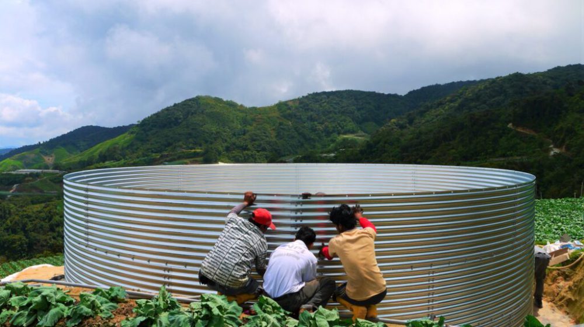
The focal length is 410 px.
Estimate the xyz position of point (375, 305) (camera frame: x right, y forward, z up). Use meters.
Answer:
(0.93, 4.55, -1.58)

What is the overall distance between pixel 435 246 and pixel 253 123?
206 feet

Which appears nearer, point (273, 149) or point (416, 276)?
point (416, 276)

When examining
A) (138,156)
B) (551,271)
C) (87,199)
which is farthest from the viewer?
(138,156)

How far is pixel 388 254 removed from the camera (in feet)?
16.6

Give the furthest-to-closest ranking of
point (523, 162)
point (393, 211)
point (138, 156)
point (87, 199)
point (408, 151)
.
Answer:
1. point (138, 156)
2. point (408, 151)
3. point (523, 162)
4. point (87, 199)
5. point (393, 211)

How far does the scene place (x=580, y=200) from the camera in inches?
856

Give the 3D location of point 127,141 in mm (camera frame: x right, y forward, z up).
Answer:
(-26894, 66688, 3665)

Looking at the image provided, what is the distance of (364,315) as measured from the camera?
4.43 metres

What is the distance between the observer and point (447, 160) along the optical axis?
42.8 metres

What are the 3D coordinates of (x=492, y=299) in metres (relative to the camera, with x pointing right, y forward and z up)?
(2.92, 5.96, -1.99)

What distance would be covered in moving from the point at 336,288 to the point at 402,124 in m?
54.8

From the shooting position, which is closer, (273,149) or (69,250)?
(69,250)

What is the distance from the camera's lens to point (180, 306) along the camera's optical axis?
4.30 metres

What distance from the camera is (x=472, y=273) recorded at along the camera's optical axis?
5.61 m

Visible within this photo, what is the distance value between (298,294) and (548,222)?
16.2 m

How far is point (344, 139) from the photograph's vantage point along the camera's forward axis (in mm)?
62219

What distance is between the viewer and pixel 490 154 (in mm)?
41875

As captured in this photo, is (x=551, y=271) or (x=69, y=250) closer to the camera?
(x=69, y=250)

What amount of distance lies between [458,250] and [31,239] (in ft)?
159

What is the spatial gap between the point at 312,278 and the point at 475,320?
2.88m

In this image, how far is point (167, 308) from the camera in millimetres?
4246

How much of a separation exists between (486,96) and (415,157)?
1738cm
